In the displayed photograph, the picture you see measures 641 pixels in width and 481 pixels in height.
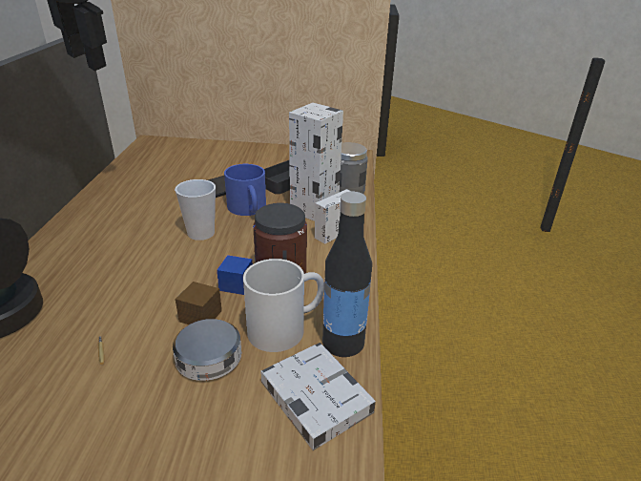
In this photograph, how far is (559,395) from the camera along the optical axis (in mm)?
1602

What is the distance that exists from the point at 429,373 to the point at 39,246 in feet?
4.101

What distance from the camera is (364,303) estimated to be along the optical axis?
0.637 metres

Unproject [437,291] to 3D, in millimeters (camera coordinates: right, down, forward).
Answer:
(495, 216, 2058)

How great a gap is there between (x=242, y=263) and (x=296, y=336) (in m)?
0.162

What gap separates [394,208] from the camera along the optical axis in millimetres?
2654

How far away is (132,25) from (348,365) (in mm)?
966

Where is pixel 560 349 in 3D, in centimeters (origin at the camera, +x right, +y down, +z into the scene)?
(89.3, 40.7, 178.0)

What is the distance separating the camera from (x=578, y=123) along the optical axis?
217.2cm

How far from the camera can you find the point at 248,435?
0.573 m

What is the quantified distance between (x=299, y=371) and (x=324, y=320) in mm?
78

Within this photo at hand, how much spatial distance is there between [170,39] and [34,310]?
73.6 cm

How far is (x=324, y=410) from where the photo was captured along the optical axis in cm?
57.4

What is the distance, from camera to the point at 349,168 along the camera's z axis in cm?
102.1

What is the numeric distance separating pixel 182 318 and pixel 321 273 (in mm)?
236

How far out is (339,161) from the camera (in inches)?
38.00

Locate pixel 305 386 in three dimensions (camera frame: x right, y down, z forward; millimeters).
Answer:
(-17, 177, 605)

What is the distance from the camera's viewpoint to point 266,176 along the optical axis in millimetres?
1122
